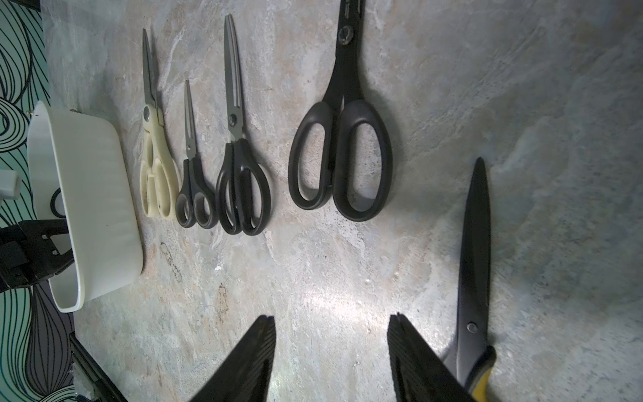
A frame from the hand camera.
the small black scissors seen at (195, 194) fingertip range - 0.188 metres
